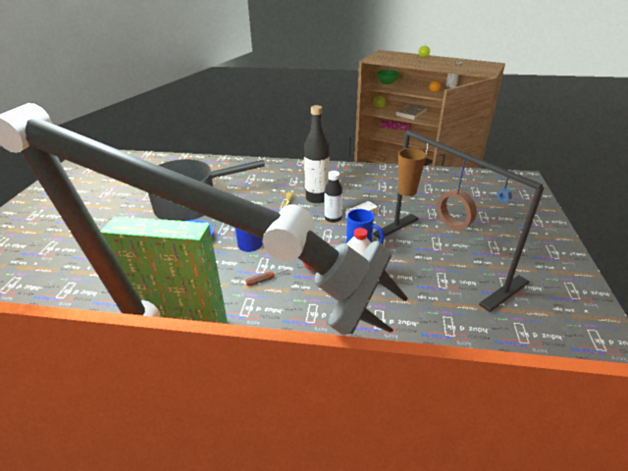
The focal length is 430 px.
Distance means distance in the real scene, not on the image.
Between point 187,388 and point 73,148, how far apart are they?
391 mm

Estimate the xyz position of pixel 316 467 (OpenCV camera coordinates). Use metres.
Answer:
(0.004, 0.409, 0.759)

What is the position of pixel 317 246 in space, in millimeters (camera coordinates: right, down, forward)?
(5, 15, 567)

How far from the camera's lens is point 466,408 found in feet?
1.97

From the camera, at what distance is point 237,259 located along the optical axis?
1.16 m

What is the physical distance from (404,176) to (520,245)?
31.5 cm

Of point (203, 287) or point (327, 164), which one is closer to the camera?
point (203, 287)

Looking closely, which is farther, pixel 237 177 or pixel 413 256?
pixel 237 177

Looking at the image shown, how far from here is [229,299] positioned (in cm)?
103.2

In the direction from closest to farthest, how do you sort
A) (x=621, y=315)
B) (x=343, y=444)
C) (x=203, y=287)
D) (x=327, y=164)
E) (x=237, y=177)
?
(x=343, y=444) < (x=203, y=287) < (x=621, y=315) < (x=327, y=164) < (x=237, y=177)

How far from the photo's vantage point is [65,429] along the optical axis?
80.7 cm

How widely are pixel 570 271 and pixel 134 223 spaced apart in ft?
3.42

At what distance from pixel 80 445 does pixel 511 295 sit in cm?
98.1

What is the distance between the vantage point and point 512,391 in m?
0.57

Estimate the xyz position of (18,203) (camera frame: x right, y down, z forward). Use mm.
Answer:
(-966, -104, 1404)

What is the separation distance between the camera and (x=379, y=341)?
56.9cm

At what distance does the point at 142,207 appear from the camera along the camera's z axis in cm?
137.5

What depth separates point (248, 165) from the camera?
1.31 metres

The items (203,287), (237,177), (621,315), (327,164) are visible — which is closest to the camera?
(203,287)

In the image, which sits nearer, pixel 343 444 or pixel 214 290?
pixel 343 444

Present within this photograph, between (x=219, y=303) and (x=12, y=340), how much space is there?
36.5cm

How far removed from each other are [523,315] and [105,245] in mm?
885

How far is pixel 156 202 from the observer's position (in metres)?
1.28
